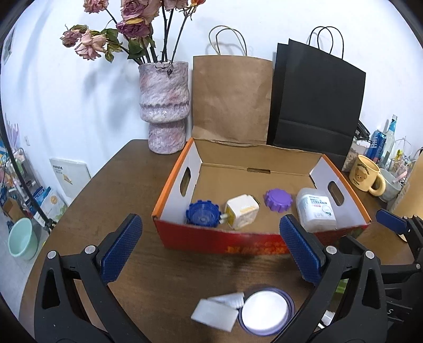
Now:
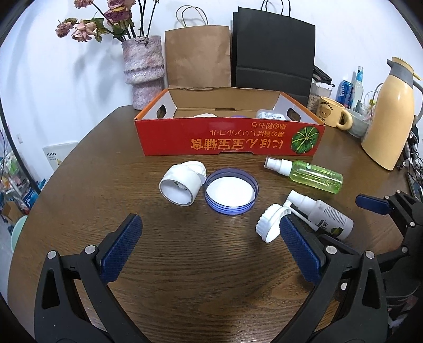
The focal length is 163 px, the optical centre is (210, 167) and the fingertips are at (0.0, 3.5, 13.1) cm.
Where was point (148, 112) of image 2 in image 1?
[171, 192]
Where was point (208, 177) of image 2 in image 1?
[243, 293]
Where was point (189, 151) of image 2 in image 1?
[217, 252]
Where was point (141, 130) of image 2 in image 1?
[160, 229]
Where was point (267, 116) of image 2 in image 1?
[314, 204]
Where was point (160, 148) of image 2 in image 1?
[182, 245]
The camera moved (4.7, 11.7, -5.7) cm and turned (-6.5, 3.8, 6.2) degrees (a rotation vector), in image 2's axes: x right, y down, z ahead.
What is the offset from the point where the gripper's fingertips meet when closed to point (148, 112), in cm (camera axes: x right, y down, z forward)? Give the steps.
Match in image 1: (171, 192)
Lens distortion: too large to triangulate
Depth ≈ 27.2 cm
Right of the camera ≈ -11.3 cm
Down from the camera ≈ -10.1 cm
Offset = (right, down, depth) - fingertips = (-11.3, -10.1, 27.2) - (0.0, 3.5, 13.1) = (-11.3, -13.6, 14.1) cm
Between the fingers? no
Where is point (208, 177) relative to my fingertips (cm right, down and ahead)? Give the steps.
Match in image 1: (243, 293)
Lens distortion: too large to triangulate
Depth ≈ 21.1 cm
Right of the camera = (x - centre x) × depth / focal length = (208 - 210) × 21.1 / 163 = -0.3 cm
Down from the camera = (y - centre y) × depth / focal length = (177 - 167) × 21.1 / 163 = 1.3 cm
Offset = (right, down, depth) - fingertips = (-0.3, 1.3, 21.1) - (0.0, 3.5, 13.1) = (-0.3, -2.2, 8.0) cm
Between the fingers? no
